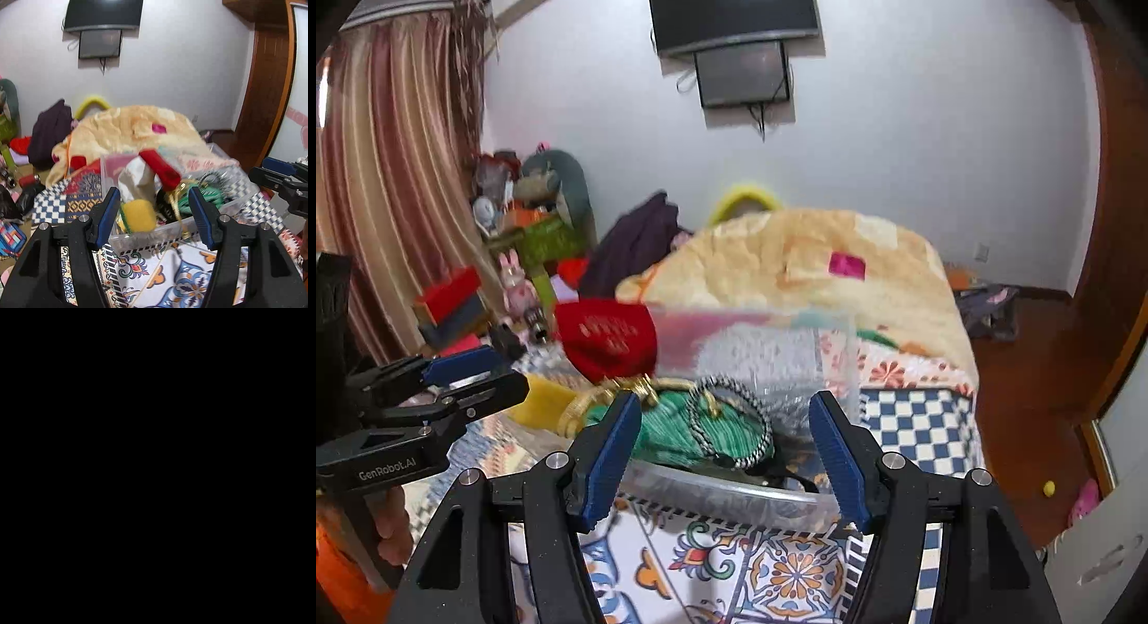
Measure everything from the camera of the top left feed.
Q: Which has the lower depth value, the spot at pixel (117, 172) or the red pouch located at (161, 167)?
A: red pouch located at (161, 167)
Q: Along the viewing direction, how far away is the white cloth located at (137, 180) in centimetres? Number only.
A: 19.1
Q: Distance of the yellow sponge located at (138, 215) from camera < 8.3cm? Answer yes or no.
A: no
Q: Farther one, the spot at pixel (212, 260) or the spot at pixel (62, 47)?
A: spot at pixel (62, 47)
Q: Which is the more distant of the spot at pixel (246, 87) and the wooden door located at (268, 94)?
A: spot at pixel (246, 87)
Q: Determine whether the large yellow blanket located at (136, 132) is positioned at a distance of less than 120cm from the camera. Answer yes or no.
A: yes
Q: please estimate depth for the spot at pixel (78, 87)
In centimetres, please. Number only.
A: 119.0
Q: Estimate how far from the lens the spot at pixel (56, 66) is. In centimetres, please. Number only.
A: 97.3
